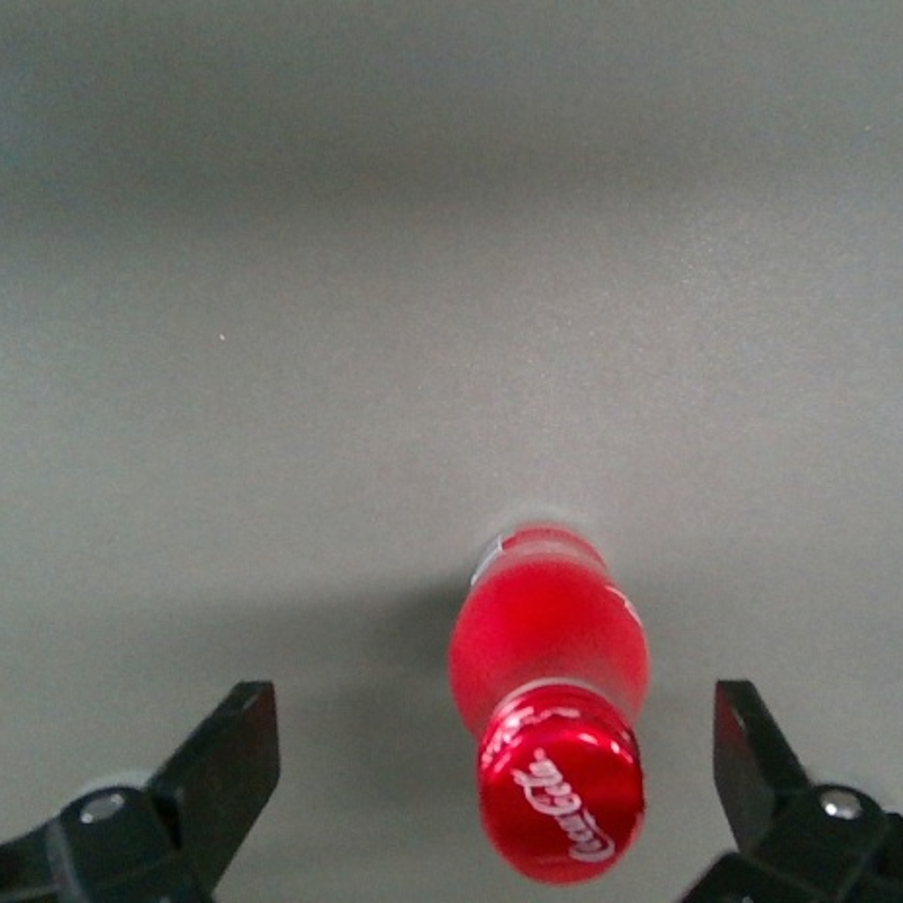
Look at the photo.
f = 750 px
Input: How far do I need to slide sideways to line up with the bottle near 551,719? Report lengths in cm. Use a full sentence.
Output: The sideways correction needed to align the end effector with the bottle near 551,719 is 1.3 centimetres right.
